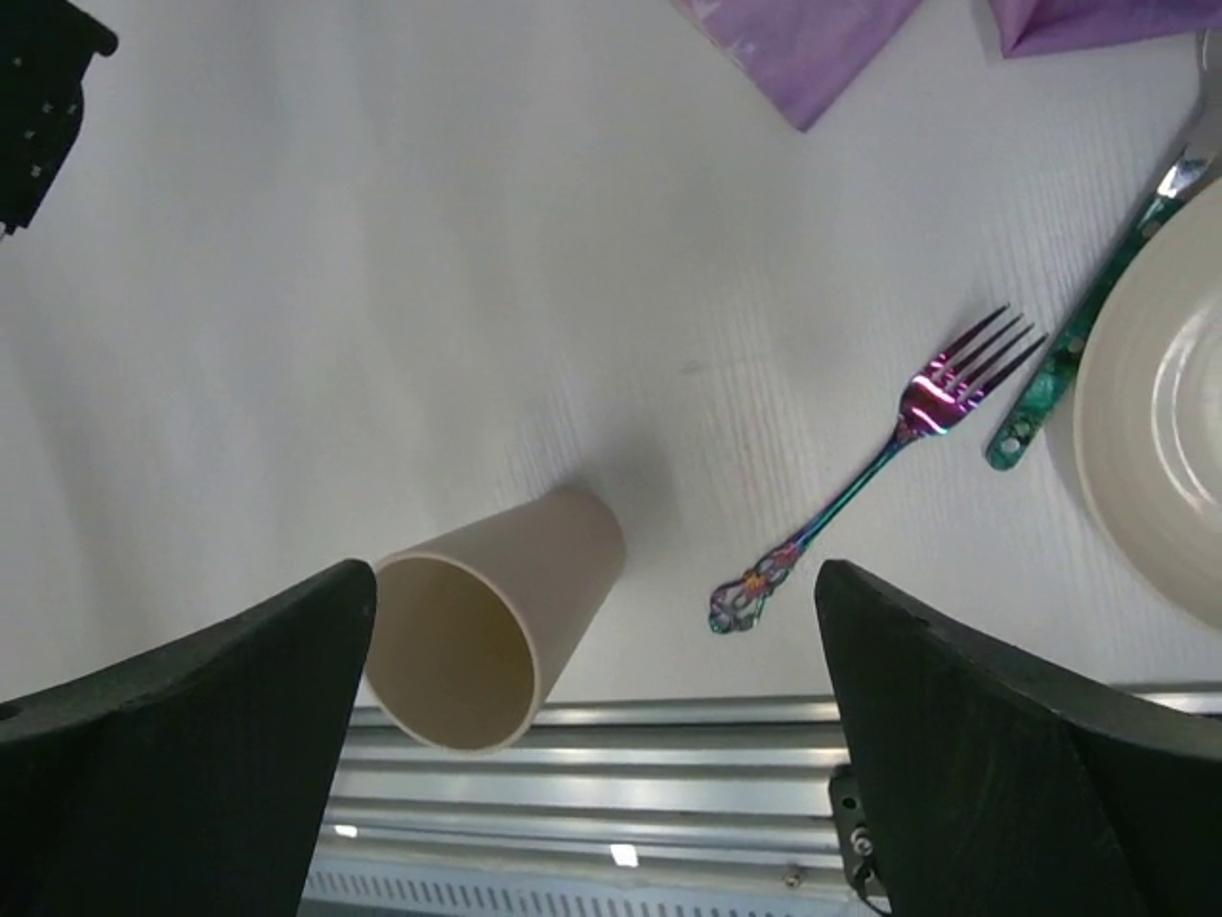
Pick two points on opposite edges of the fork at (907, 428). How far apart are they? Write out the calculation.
Actual size: about 19.9 cm
Edges: (709, 621), (1022, 317)
Apparent size = sqrt((1022 - 709)^2 + (621 - 317)^2) = 436 px
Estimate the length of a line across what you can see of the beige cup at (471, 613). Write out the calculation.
Actual size: about 12.1 cm
Edges: (404, 729), (539, 498)
Apparent size = sqrt((539 - 404)^2 + (729 - 498)^2) = 268 px
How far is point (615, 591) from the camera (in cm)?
40.0
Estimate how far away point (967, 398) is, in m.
0.31
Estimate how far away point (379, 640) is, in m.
0.31
